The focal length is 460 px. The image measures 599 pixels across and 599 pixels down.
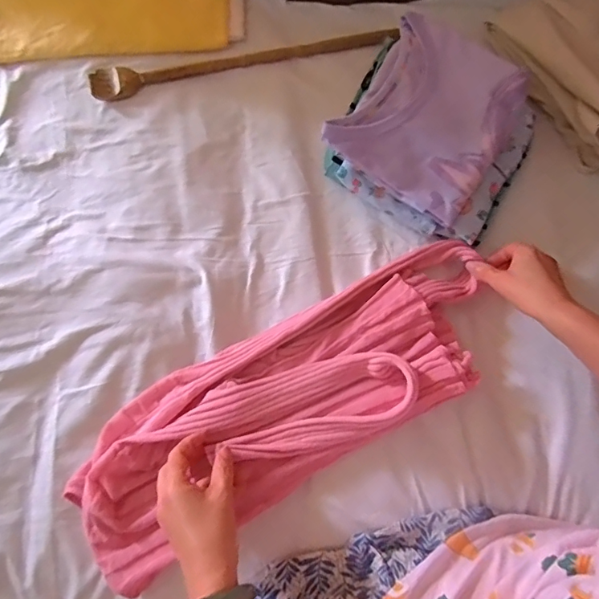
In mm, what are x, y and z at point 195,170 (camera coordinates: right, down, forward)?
(-135, -167, 599)

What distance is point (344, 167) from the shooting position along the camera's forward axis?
581 mm

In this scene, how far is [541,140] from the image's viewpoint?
0.611 m

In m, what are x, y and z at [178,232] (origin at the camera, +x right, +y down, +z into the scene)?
(-0.152, -0.085, 0.583)

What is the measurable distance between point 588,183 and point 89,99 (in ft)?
2.189

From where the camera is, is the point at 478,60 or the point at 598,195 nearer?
the point at 478,60

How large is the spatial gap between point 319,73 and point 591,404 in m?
0.539

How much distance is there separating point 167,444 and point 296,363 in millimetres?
165

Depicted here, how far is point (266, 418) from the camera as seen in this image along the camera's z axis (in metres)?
0.507

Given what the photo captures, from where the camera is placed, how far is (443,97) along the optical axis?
0.538 m

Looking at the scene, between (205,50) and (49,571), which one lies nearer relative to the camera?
(49,571)

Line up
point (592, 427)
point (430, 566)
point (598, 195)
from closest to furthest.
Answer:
point (430, 566)
point (592, 427)
point (598, 195)

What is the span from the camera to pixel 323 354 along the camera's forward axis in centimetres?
53.1

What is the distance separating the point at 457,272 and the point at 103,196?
46.4cm

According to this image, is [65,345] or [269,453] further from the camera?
[65,345]

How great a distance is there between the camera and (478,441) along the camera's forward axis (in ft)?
1.751

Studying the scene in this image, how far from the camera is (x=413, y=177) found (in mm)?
565

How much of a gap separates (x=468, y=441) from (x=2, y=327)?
1.839 feet

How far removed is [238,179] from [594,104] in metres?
0.446

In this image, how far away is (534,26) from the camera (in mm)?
589

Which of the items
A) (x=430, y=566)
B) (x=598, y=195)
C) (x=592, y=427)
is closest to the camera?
(x=430, y=566)

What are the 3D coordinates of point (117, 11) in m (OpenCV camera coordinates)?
(-0.246, -0.389, 0.624)

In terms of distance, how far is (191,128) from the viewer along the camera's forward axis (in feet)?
1.995
